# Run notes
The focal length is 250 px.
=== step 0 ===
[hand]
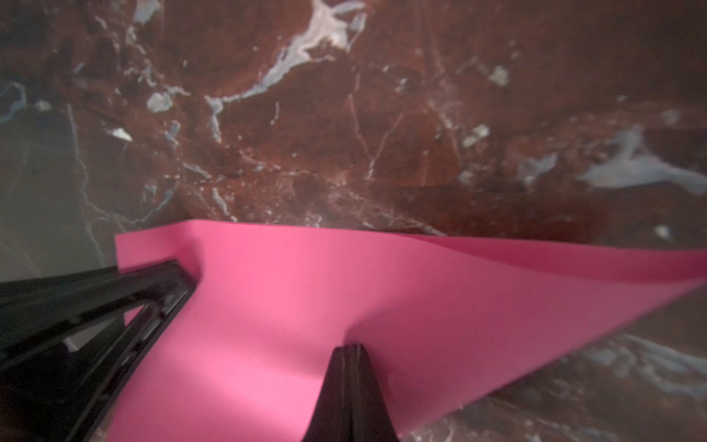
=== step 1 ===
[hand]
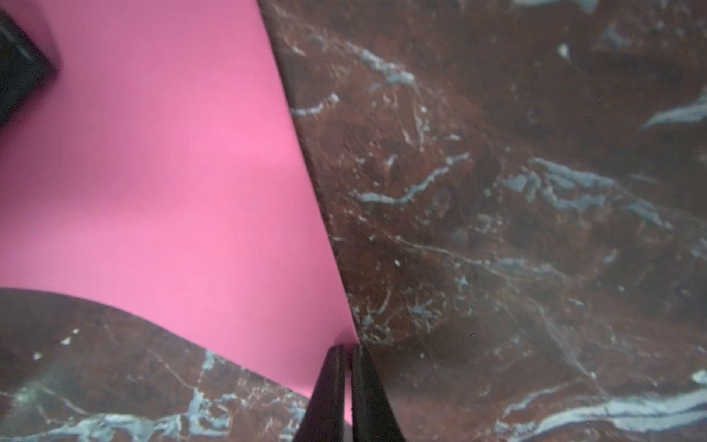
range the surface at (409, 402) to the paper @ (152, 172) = 13 centimeters.
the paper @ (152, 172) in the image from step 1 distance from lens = 8 centimeters.
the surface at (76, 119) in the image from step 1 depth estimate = 8 centimeters.
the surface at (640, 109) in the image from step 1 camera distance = 8 centimeters.
